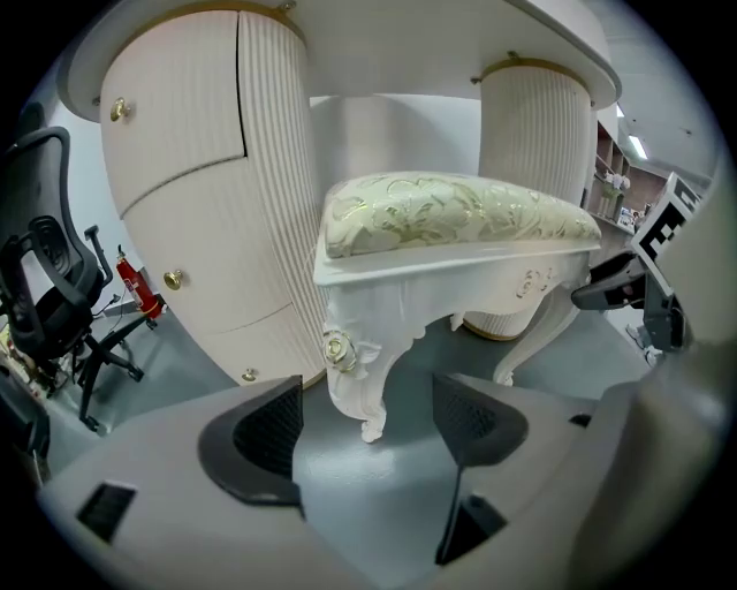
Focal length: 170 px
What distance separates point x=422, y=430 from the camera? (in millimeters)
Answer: That's 308 millimeters.
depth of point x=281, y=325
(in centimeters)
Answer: 26.4 centimeters from the camera.
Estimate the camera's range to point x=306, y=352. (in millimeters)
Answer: I'd say 322 millimeters.
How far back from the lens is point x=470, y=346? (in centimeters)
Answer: Depth: 45.4 centimeters.
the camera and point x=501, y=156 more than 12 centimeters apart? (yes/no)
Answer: Yes
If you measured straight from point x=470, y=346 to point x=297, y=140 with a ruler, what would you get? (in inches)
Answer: Somewhere around 23.9 inches.
